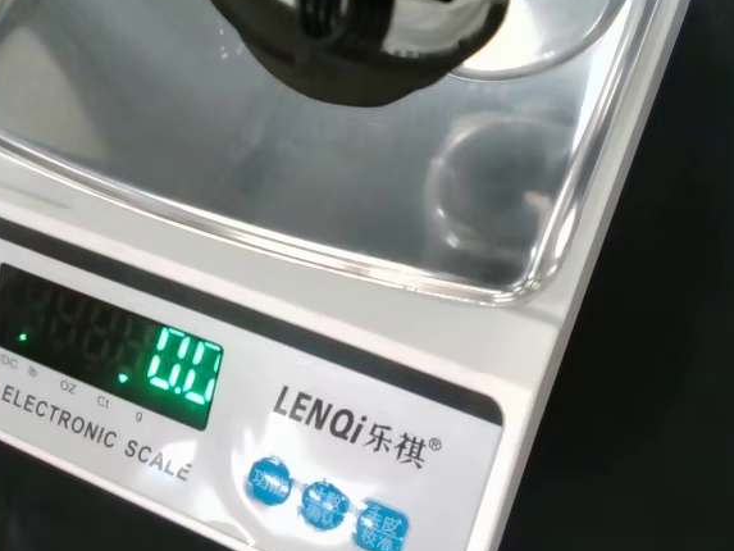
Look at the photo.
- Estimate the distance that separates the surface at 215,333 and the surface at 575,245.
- Roughly 9.8 cm in a straight line.
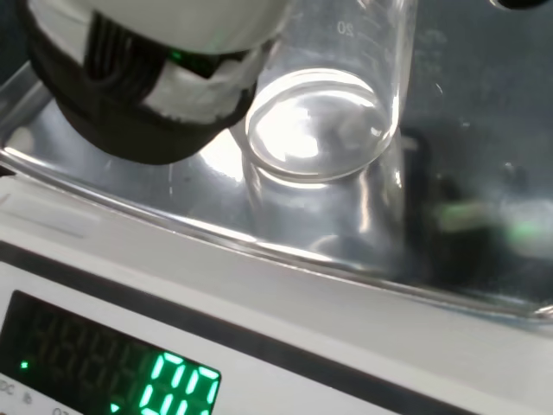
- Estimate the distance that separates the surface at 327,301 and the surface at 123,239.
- Roughly 6.6 cm in a straight line.
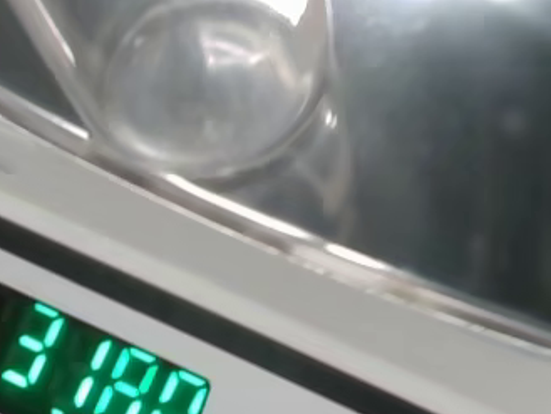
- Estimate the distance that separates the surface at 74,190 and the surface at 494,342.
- Roughly 9.1 cm in a straight line.
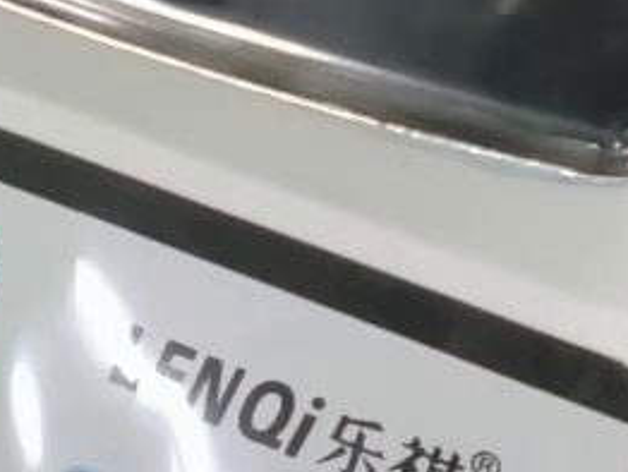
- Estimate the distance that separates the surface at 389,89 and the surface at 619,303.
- Roughly 3.4 cm in a straight line.
